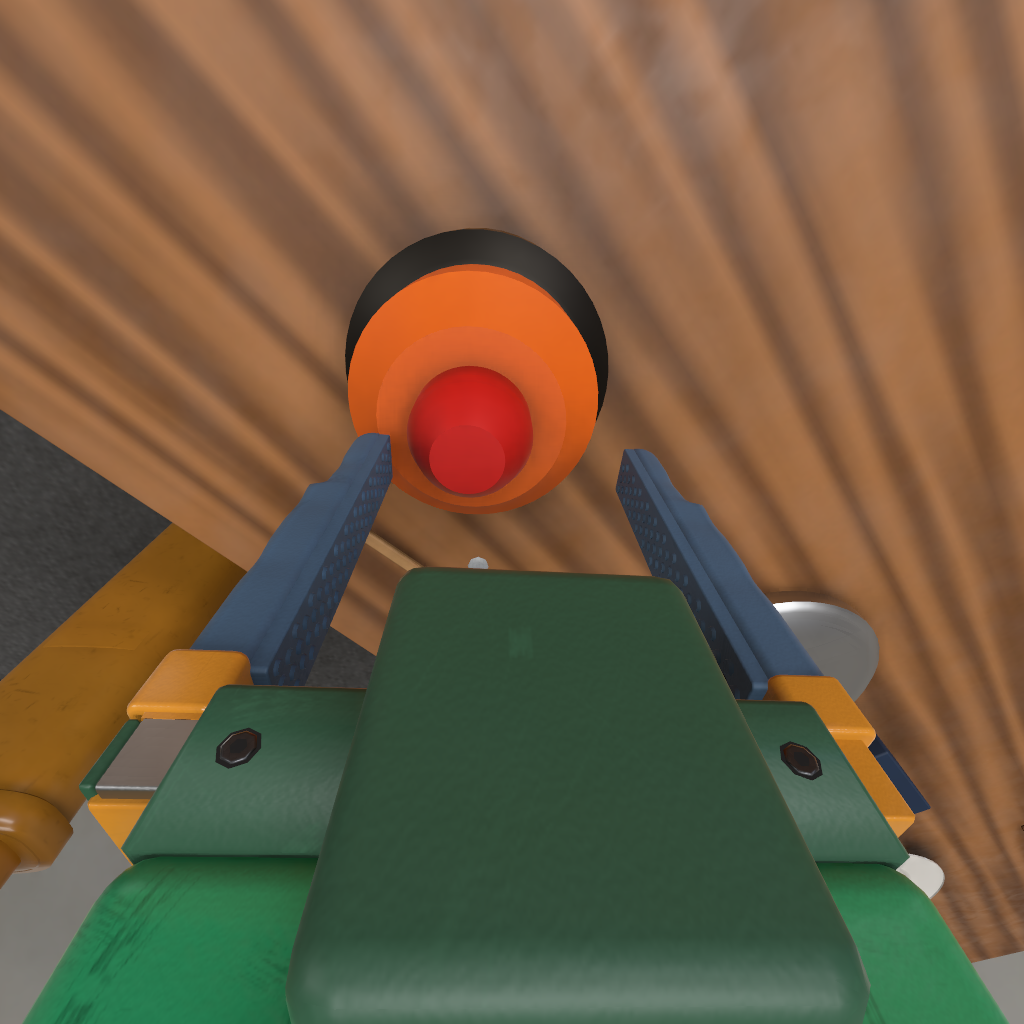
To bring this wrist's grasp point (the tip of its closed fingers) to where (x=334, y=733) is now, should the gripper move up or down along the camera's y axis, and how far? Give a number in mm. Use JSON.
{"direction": "down", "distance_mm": 44}

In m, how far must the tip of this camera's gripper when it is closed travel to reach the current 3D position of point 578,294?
0.089

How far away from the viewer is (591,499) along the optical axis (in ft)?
1.024

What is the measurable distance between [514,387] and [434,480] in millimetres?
43

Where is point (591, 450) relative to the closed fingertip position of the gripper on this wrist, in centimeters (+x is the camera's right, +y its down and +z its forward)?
(5.1, -2.1, 12.6)

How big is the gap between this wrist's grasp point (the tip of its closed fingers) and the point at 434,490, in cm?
3.7

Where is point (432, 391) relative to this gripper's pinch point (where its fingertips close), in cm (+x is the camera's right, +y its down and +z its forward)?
(-2.4, -2.2, -1.5)

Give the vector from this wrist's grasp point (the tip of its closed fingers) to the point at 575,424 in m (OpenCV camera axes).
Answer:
(0.026, -0.016, 0.014)

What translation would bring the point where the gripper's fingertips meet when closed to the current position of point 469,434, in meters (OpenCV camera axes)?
(-0.011, -0.006, -0.024)

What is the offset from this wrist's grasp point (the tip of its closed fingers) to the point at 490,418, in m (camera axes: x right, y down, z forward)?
(-0.005, -0.011, -0.022)

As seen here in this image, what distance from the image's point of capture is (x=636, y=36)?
195 mm

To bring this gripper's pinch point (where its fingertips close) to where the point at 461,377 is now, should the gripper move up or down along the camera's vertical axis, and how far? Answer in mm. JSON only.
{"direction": "up", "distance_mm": 26}

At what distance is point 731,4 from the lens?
0.191m

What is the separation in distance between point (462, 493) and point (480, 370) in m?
0.042

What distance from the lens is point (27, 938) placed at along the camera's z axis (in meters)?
1.250

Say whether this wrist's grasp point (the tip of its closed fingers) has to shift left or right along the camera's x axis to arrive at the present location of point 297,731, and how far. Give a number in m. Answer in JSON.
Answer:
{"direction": "left", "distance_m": 0.024}

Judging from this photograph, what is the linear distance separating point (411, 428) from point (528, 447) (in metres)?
0.040

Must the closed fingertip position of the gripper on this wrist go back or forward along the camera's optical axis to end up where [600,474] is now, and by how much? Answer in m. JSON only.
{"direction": "forward", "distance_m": 0.135}

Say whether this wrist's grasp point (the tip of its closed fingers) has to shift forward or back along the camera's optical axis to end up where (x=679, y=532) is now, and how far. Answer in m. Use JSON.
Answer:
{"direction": "back", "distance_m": 0.047}

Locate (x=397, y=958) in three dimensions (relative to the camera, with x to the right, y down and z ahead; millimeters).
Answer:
(-6, 23, 24)
